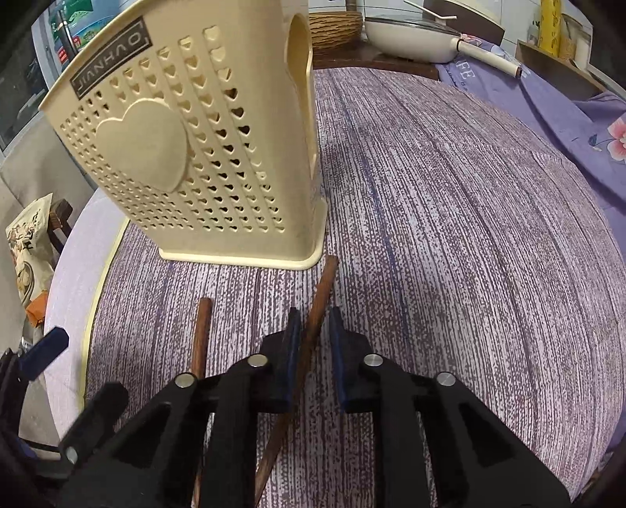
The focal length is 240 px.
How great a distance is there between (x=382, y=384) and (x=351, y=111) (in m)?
0.296

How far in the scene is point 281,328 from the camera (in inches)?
5.12

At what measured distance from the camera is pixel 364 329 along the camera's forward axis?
0.124 m

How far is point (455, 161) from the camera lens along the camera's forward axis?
0.194m

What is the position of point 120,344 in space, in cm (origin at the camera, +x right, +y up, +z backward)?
(-14.6, -7.0, -12.9)

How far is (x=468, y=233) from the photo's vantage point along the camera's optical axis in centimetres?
14.7

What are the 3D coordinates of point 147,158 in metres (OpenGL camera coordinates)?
(-0.072, 0.041, -0.080)

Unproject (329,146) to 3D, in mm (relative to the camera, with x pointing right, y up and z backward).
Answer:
(16, 103, -219)

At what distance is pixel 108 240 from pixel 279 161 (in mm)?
239

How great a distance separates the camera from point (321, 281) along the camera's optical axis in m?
0.141

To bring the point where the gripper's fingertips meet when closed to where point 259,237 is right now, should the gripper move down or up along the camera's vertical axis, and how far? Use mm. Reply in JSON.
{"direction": "up", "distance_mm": 45}

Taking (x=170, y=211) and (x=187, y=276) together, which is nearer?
(x=170, y=211)

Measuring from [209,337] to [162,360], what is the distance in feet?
0.135

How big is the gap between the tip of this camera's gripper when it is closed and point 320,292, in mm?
16

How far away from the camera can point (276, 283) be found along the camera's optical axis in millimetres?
146

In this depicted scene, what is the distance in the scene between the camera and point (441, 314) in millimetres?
121

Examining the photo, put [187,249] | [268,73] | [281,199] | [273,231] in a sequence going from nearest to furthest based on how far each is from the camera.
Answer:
1. [268,73]
2. [281,199]
3. [273,231]
4. [187,249]

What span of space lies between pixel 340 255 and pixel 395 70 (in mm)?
584

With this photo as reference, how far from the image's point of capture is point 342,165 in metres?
0.201

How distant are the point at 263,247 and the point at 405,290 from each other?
87 mm

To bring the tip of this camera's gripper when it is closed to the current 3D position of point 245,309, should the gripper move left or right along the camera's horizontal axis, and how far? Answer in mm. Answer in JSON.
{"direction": "left", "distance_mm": 41}

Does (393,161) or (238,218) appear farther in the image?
(393,161)

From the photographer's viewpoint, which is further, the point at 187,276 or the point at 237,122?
the point at 187,276

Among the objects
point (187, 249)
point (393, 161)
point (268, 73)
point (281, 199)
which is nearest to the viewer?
point (268, 73)

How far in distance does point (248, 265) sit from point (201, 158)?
3.32 inches

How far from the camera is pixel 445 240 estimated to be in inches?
5.81

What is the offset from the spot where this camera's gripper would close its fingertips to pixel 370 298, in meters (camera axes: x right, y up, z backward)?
(0.032, 0.010, -0.004)
